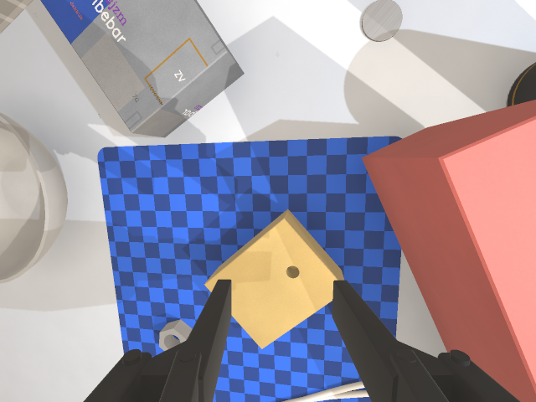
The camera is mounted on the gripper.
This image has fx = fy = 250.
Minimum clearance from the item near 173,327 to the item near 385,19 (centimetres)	28
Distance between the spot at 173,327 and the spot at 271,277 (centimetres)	11
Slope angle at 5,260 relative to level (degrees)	57
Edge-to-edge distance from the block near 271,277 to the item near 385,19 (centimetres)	13
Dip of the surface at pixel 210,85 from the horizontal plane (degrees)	90
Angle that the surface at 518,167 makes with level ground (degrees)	0
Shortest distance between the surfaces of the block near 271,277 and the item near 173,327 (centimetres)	6
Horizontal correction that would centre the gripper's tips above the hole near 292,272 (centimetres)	1
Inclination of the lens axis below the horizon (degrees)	77
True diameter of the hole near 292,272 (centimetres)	1
